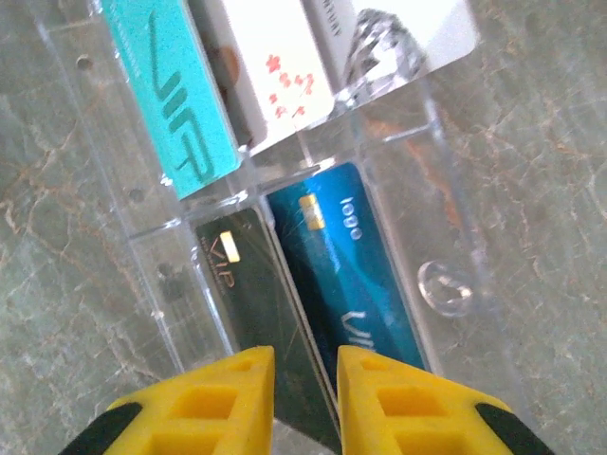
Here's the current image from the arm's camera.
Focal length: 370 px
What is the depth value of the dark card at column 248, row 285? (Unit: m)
0.126 m
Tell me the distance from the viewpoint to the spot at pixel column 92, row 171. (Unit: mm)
165 mm
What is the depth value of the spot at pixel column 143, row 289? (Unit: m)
0.170 m
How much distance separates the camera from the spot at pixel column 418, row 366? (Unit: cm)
10.3 cm
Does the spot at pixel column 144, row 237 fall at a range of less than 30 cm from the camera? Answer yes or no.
yes
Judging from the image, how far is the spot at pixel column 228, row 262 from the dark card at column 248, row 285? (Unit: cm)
1.2 cm
